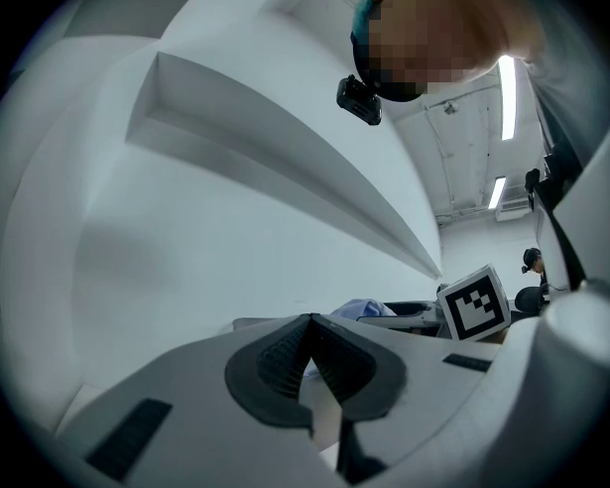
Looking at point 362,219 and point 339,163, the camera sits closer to point 339,163.
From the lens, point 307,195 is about 0.511 m away.
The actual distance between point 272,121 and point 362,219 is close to 0.600 m.
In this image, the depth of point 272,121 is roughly 0.313 m.
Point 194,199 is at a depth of 0.288 m.
